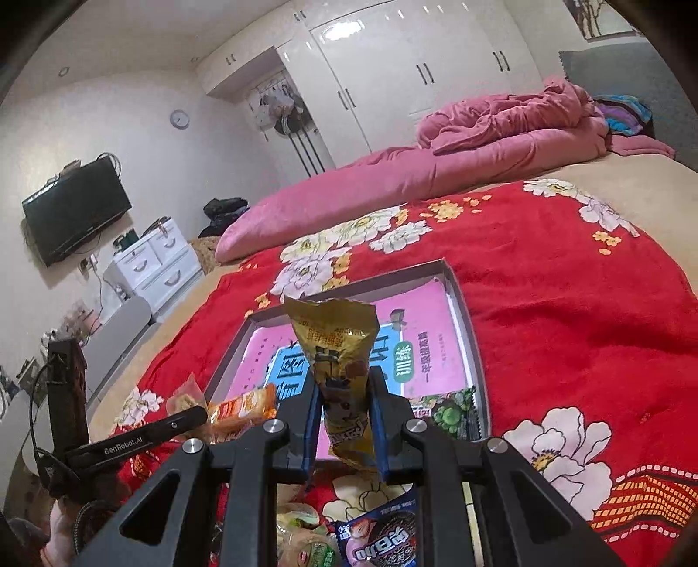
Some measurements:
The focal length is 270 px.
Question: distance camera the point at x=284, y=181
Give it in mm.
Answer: around 3296 mm

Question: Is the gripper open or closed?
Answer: The gripper's jaws are partly open, with a gold packet between them.

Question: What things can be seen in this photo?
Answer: There are snack packets, a shallow box with a pink and blue printed sheet or book in it, a red floral blanket, a pink quilt, a bed, a wall-mounted TV, white drawers, white cupboards, a wall clock and a black gripper.

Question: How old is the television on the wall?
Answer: Can't tell from the photo.

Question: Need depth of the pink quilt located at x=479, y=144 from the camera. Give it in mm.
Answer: around 550 mm

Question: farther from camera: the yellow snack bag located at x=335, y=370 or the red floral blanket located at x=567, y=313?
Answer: the red floral blanket

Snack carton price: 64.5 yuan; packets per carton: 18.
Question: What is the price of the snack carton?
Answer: The snack carton costs 64.5 yuan.

